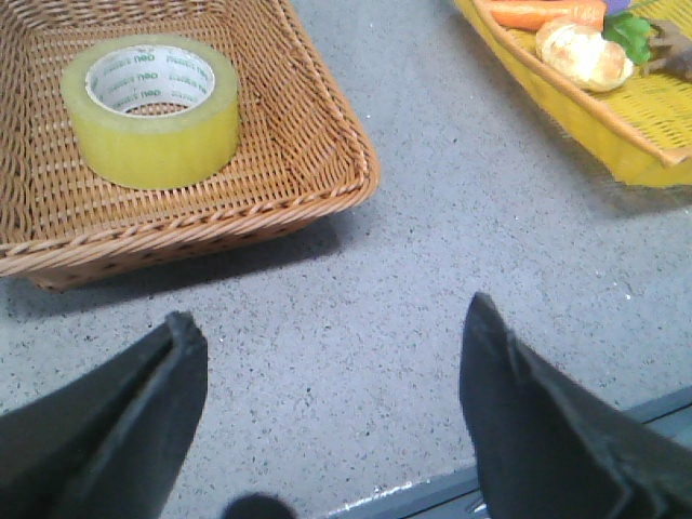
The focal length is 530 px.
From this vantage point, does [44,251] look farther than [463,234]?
No

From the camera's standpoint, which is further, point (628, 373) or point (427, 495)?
point (628, 373)

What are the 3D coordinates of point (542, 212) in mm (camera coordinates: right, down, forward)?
(151, -18, 413)

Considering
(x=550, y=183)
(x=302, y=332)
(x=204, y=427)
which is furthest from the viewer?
(x=550, y=183)

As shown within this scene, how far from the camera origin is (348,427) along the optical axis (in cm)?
28.8

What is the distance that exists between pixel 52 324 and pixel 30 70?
0.782ft

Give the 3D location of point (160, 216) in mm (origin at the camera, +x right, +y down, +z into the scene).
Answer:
(-122, -12, 349)

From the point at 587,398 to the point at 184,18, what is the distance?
1.700 ft

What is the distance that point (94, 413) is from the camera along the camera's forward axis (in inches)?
2.85

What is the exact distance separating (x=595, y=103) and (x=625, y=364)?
180 mm

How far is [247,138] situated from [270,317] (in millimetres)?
152

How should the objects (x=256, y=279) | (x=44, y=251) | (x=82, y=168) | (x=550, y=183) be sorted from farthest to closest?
(x=550, y=183) > (x=82, y=168) > (x=256, y=279) > (x=44, y=251)

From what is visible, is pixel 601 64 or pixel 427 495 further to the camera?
pixel 601 64

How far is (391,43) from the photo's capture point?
0.548m

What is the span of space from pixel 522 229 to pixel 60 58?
0.398 meters

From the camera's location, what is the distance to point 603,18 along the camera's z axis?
1.828 feet

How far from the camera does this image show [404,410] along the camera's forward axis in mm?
298

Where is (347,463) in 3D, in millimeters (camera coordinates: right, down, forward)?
(0, 118, 276)

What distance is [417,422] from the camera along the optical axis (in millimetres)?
295

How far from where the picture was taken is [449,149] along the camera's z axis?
449 millimetres

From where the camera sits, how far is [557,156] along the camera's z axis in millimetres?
459

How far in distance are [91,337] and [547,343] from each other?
10.80 inches

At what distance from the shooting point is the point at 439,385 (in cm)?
31.0
